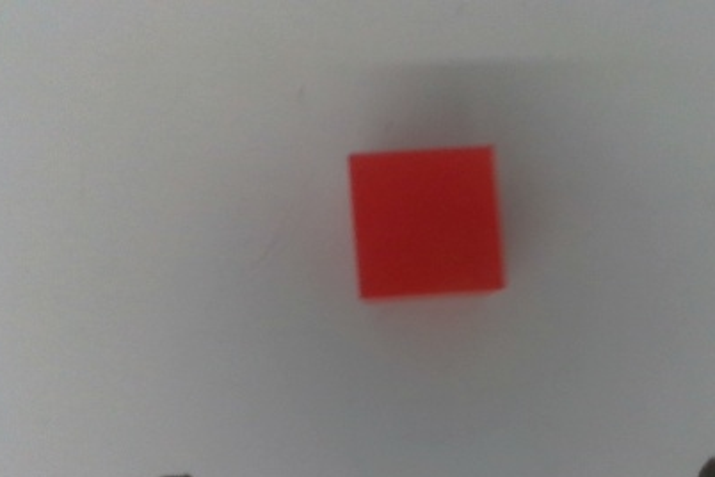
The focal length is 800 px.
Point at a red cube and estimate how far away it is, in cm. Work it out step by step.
Pixel: (424, 193)
Opposite edges: (422, 149), (431, 293)
Apparent size = sqrt((431 - 422)^2 + (293 - 149)^2) = 144 px
Physical size: about 4.7 cm
Depth = focal length * physical size / apparent size = 800 * 4.7 / 144 = 26.1 cm
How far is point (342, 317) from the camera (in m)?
0.310
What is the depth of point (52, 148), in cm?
30.9
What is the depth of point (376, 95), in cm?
31.6
